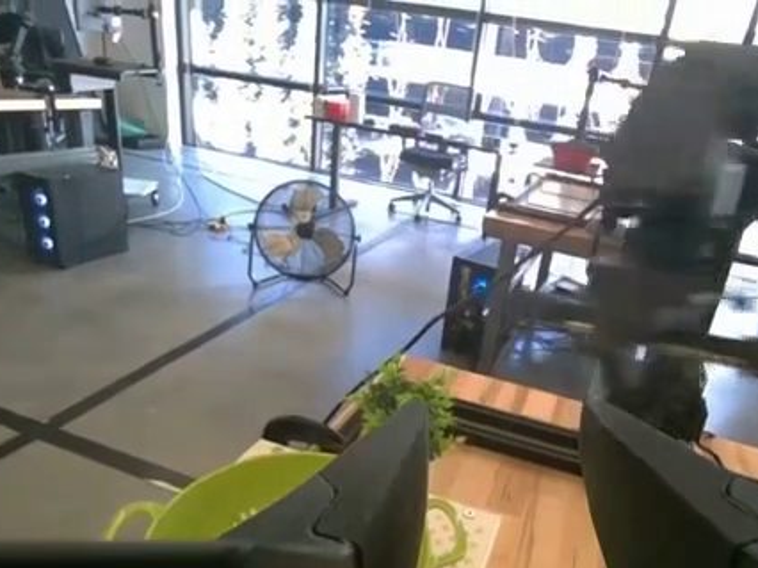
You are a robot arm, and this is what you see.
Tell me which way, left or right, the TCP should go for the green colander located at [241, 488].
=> left
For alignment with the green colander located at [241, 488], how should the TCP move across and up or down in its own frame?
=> 148 mm left, then 162 mm down
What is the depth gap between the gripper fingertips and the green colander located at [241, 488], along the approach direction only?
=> 205 mm
